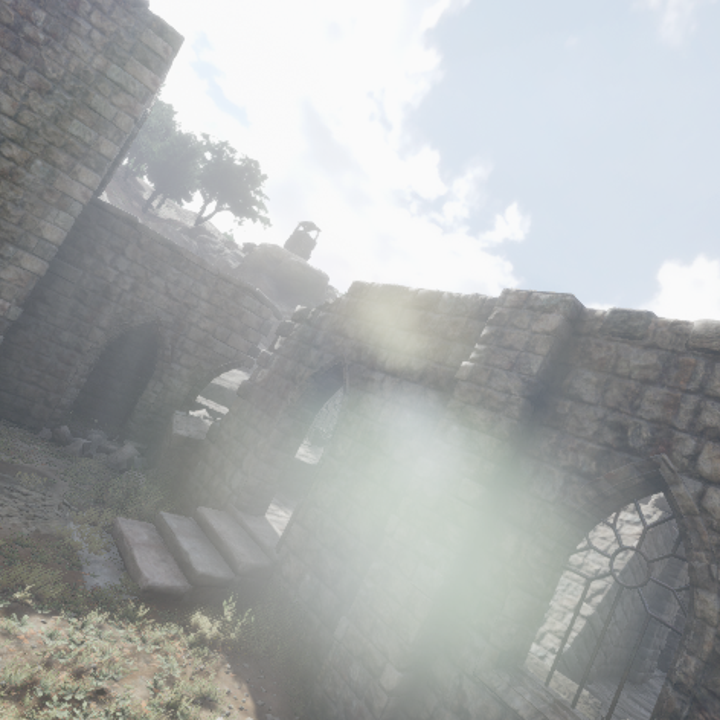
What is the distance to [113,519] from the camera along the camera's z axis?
9.84 metres

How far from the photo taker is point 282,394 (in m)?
11.8

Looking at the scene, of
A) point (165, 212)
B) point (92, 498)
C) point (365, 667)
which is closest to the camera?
point (365, 667)

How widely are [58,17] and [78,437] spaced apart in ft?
33.5

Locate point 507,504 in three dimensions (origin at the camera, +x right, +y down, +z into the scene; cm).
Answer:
(206, 200, 652)

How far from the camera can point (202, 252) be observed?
1617 inches

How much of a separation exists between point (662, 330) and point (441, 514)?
12.7 ft

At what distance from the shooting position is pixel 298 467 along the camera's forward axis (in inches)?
590

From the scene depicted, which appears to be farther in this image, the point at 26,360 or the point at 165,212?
the point at 165,212

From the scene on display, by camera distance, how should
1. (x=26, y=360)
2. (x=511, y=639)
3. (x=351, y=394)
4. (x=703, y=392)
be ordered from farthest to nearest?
1. (x=26, y=360)
2. (x=351, y=394)
3. (x=511, y=639)
4. (x=703, y=392)

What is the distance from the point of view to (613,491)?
5.67 metres

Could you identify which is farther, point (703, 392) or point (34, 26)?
point (34, 26)

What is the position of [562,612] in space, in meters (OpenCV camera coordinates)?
(4.40, 5.48, 10.02)

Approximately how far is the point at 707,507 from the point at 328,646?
5866 millimetres

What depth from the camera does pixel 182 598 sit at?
8396mm

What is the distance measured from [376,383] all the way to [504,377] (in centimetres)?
314

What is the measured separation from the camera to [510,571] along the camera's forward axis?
6085mm

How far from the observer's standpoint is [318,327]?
12.0 meters

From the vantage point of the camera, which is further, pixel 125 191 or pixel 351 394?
pixel 125 191

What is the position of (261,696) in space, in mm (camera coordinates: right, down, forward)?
(-1365, 4785, 6918)

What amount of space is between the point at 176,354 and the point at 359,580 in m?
10.1

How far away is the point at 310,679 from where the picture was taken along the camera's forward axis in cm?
764

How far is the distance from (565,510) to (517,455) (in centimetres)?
104
